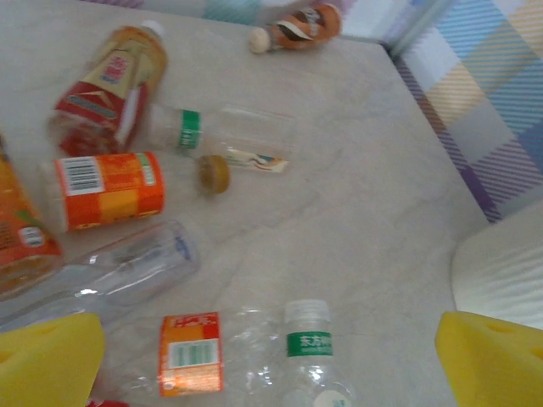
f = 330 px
Query: If a laser pointer's dot moved from the orange-labelled bottle at 110,188 to the loose brown cap at 214,172 on a screen displaying this picture, would it travel left or right? Answer in JSON.
Result: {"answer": "right"}
Query: If this image were displayed mirrored, would the orange-labelled bottle at 110,188 show up on the left or right half? Answer in JSON.
Result: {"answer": "right"}
